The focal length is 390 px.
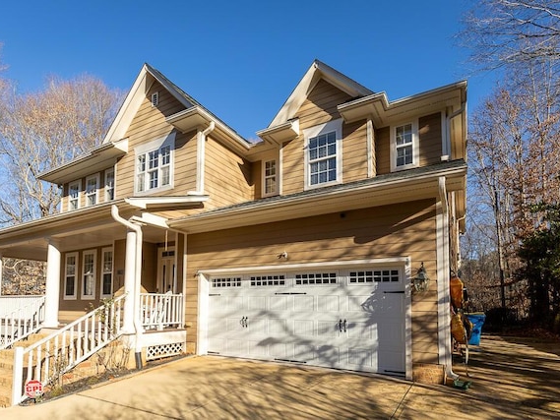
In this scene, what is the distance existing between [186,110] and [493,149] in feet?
64.3

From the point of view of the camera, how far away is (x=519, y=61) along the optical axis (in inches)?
344

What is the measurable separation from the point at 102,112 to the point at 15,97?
4911 mm

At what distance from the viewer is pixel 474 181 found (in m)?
24.9

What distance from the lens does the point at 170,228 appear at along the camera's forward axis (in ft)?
32.5

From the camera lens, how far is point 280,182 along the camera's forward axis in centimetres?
1142

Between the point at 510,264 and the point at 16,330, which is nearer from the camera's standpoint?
the point at 16,330

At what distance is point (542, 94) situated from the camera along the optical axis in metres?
21.3

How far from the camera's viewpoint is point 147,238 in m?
11.2

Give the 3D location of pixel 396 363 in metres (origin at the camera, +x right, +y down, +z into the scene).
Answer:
(2.14, 2.83, 7.21)

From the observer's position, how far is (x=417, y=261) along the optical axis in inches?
283

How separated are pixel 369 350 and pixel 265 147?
269 inches

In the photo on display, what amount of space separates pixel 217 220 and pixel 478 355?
7735 millimetres

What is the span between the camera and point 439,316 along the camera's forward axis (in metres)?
6.83

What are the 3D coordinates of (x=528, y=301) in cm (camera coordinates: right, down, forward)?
(1325, 487, 2095)

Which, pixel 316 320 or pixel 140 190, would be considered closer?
pixel 316 320

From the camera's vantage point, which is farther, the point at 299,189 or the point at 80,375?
the point at 299,189

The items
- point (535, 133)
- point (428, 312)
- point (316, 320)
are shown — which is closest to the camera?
point (428, 312)

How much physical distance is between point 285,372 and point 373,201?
3.85 metres

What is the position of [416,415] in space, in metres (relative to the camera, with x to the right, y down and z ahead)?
(1.86, 2.79, 5.31)

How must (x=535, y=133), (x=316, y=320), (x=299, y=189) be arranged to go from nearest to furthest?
1. (x=316, y=320)
2. (x=299, y=189)
3. (x=535, y=133)

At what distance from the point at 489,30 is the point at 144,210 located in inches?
346

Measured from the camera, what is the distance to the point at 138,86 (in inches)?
485
